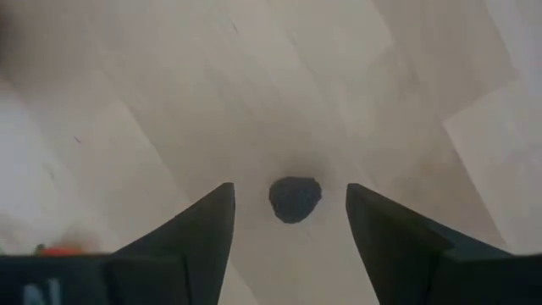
From the image, the width of the dark berry is estimated at 1 in.
The distance between the camera and the dark berry comes out to 6 in.
